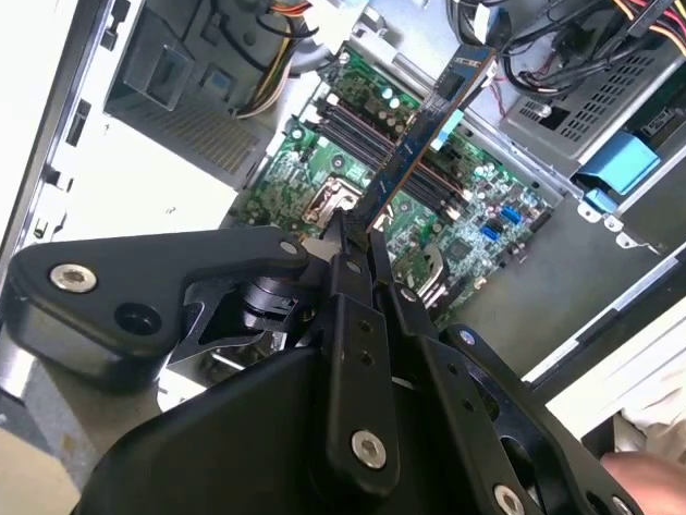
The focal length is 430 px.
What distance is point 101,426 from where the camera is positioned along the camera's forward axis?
0.198 ft

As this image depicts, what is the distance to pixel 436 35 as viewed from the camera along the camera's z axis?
13.77 inches

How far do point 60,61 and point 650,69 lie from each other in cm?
30.8

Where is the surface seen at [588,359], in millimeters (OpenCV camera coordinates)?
(166, 69, 289)

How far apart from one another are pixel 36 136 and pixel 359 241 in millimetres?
190

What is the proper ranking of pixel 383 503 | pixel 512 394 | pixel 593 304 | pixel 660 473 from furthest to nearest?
pixel 660 473 > pixel 593 304 > pixel 512 394 > pixel 383 503

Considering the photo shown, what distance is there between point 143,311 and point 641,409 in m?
1.099

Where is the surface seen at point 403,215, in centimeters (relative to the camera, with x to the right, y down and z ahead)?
(5.7, -4.0, 40.7)

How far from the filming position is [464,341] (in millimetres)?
112

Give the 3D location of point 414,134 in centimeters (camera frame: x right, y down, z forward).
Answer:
(2.6, -4.4, 15.5)

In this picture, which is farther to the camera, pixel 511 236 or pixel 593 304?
pixel 511 236

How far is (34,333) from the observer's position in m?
0.063

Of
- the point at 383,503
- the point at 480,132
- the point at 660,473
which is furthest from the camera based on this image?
the point at 660,473

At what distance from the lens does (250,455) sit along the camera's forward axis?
6.1 centimetres

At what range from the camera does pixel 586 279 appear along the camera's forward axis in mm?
331

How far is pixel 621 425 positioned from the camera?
913 mm

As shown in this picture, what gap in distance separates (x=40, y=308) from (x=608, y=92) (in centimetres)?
31.0

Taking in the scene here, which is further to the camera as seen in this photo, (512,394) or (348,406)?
(512,394)

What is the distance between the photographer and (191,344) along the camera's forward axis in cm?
9.3

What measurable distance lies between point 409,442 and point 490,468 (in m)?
0.014

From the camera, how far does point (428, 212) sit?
406 millimetres

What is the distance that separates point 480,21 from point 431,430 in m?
0.319
